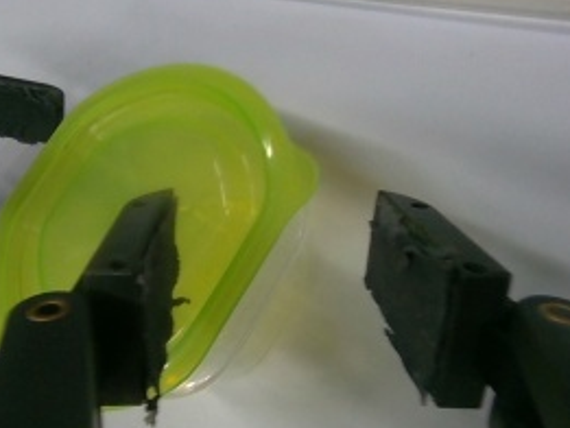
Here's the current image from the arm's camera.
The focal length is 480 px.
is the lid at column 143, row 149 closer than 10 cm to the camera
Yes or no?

no

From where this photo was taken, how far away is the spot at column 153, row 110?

15.0 cm

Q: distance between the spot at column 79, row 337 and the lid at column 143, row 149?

10.0 cm

